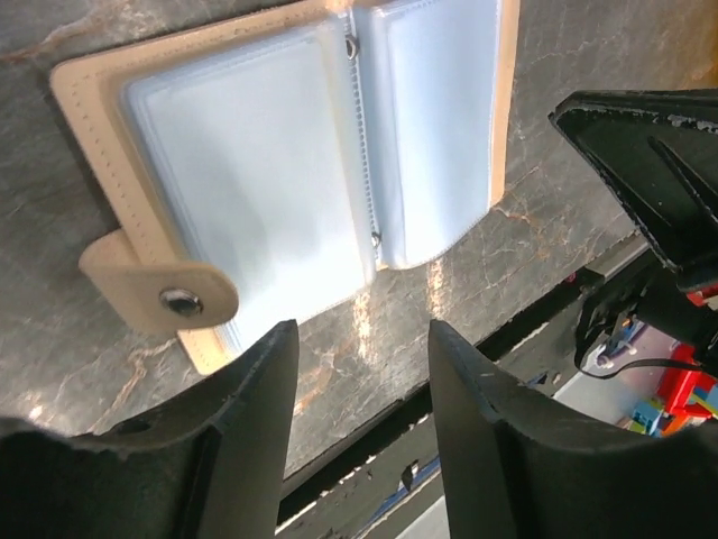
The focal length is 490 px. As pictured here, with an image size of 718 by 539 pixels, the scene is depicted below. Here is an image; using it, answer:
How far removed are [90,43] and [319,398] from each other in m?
0.164

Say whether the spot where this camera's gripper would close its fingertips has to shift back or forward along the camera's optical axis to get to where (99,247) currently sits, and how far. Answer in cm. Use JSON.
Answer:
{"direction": "back", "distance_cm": 2.0}

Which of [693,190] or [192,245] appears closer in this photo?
[192,245]

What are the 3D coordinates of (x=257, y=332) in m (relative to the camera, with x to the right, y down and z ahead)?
(-0.035, 0.022, 0.168)

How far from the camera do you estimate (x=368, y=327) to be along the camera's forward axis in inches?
8.71

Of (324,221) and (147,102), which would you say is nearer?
(147,102)

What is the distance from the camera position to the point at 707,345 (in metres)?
0.389

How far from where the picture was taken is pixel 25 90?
105mm

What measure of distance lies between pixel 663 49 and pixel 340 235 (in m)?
0.244

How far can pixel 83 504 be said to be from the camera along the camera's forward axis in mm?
43

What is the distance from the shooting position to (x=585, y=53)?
230mm

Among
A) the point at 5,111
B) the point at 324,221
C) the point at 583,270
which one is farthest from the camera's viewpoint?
the point at 583,270

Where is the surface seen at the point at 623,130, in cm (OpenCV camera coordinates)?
(9.9, -5.2, 17.8)

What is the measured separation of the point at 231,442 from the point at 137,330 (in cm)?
8.1

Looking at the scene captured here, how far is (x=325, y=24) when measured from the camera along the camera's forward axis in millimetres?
136

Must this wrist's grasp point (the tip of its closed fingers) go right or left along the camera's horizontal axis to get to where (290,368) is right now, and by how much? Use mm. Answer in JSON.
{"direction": "left", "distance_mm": 19}

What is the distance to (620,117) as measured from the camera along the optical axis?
0.575 ft

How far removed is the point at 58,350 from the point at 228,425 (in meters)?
0.088

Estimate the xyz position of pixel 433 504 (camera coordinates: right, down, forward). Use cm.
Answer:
(5.8, 18.3, 37.4)

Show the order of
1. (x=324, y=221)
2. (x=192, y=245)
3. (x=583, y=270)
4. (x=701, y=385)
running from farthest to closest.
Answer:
(x=701, y=385)
(x=583, y=270)
(x=324, y=221)
(x=192, y=245)

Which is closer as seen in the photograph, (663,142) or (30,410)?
(30,410)

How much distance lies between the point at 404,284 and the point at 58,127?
0.149 meters

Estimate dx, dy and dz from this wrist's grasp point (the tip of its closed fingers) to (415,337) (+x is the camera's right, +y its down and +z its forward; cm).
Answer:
(2.8, 1.6, 10.2)

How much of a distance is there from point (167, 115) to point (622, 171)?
16.6 centimetres

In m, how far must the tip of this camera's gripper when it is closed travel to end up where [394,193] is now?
0.055

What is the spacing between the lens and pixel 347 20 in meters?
0.143

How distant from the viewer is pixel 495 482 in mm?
72
